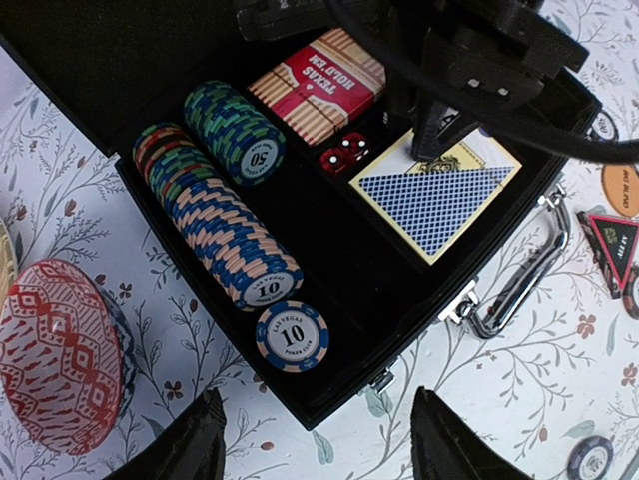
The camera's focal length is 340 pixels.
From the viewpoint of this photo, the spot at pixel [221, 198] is 175 millimetres away.
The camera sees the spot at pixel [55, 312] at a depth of 187 millimetres.
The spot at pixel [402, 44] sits 148 millimetres from the camera.
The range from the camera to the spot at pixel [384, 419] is 176 millimetres.
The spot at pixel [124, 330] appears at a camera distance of 159 millimetres.
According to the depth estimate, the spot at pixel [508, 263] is 192 millimetres from the camera.
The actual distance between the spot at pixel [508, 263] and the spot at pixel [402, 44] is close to 144 millimetres.
